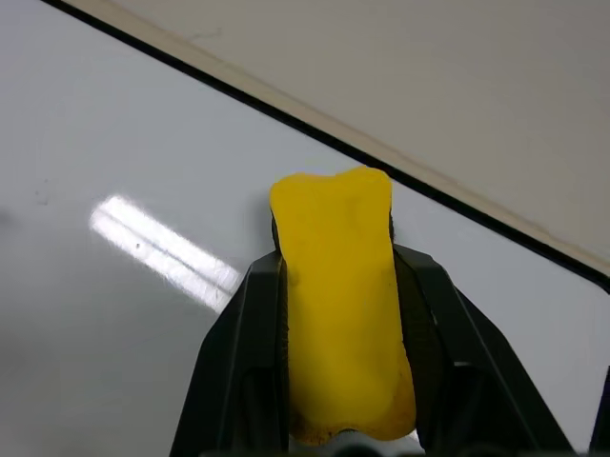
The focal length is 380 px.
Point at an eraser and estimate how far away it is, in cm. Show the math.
Location: (338, 287)
Endpoints: (330, 175), (355, 428)
Size in the image = √((355 - 330)² + (428 - 175)²) = 254 px
Real size ≈ 6.3 cm
Distance = focal length × real size / size in the image = 380 × 6.3 / 254 = 9.4 cm
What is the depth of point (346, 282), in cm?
9.0
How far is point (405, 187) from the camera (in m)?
0.129
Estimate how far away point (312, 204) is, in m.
0.100
